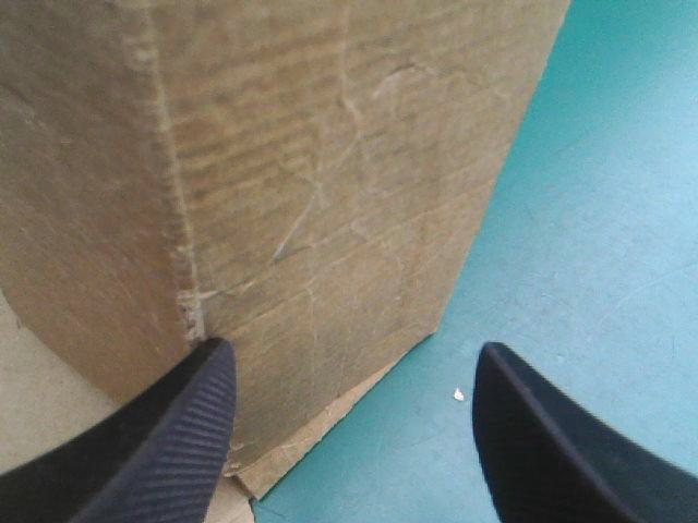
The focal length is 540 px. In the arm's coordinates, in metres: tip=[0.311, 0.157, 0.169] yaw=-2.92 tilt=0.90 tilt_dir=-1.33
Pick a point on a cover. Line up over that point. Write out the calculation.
Cover: at (349, 207)
Going straight down, the gripper lands at: (354, 451)
Error right in the image ≈ -0.002 m
Error up in the image ≈ 0.034 m
Image right, in the arm's axes = (cos(yaw), sin(yaw)) = (cos(-2.92), sin(-2.92)) = (-0.976, -0.220)
Image up, in the arm's axes = (-sin(yaw), cos(yaw)) = (0.220, -0.976)
Move = error right × image right + error up × image up = -0.002 × (-0.976, -0.220) + 0.034 × (0.220, -0.976) = (0.009, -0.033) m
New position = tip + move = (0.311, 0.157) + (0.009, -0.033) = (0.320, 0.124) m
Length of the move = √(0.009² + (-0.033)²) = 0.034 m
Lined up before moving (within 0.02 m)? 0.034 ≥ 0.02, so no
